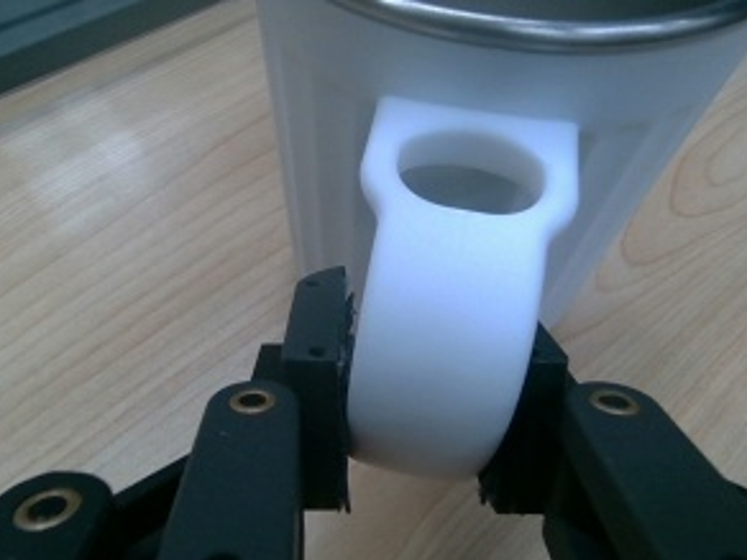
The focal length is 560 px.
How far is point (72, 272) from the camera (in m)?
0.171
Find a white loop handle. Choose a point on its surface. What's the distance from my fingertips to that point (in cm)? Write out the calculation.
Where the fingertips would meet: pixel (390, 344), depth: about 11.4 cm
White loop handle: pixel (456, 262), depth: about 7.1 cm
Forward = object depth - fingertip depth = 7.1 - 11.4 = -4.3 cm
Right of the fingertips: about 0.5 cm
Down from the fingertips: about -1.3 cm
Straight-line distance = sqrt(forward^2 + right^2 + down^2) = sqrt((-4.3)^2 + 0.5^2 + (-1.3)^2) = 4.5 cm
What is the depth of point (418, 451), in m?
0.077
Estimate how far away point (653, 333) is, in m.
0.162
